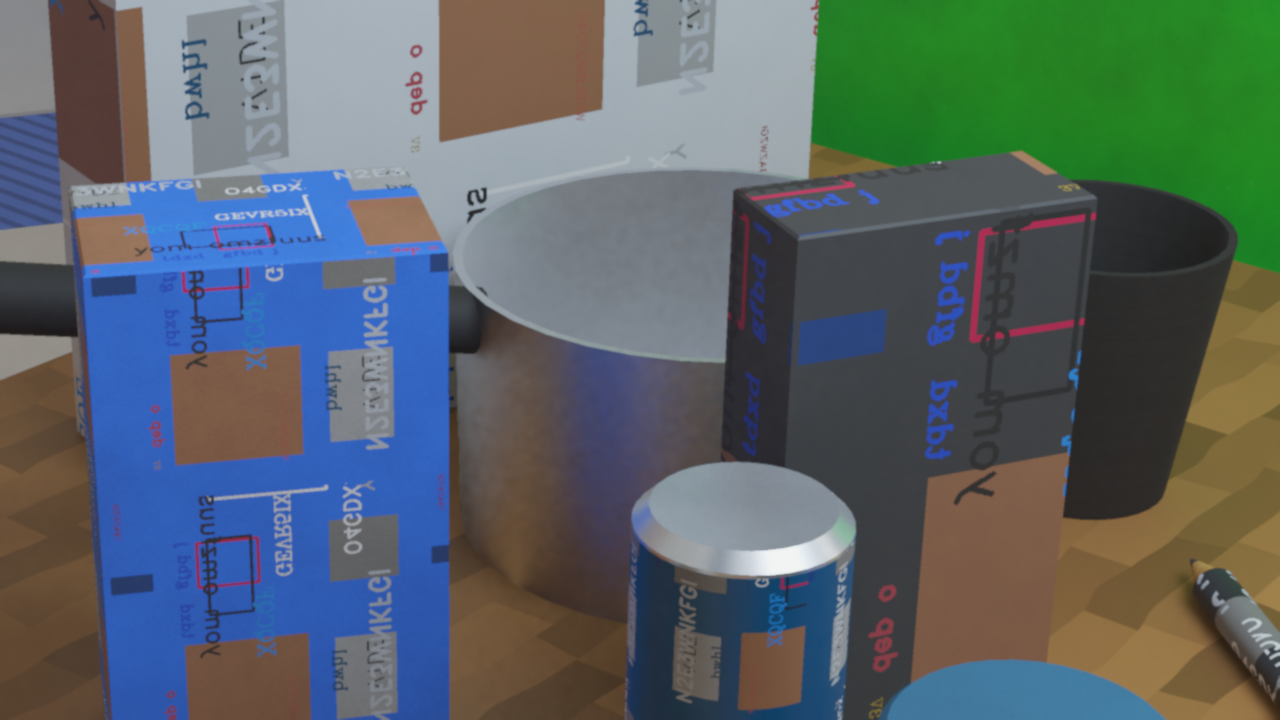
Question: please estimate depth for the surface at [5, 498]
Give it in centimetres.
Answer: Approx. 88.0 centimetres

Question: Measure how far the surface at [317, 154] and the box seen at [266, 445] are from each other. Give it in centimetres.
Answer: Approx. 23.3 centimetres

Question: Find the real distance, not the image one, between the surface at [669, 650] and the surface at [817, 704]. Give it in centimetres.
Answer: Approx. 3.8 centimetres

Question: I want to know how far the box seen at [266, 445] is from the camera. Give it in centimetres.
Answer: Approx. 66.7 centimetres

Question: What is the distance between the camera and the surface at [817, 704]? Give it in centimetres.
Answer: Approx. 60.3 centimetres

